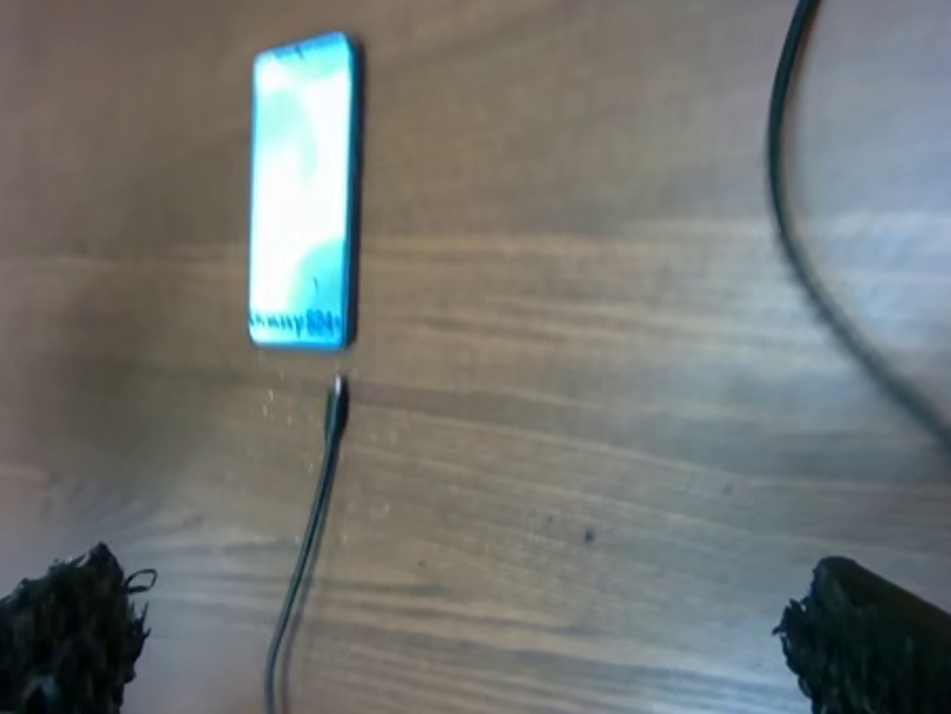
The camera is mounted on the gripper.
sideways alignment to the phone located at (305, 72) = left by 9.2 centimetres
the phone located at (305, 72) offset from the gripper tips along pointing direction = 30.6 centimetres
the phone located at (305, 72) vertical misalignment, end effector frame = up by 5.1 centimetres
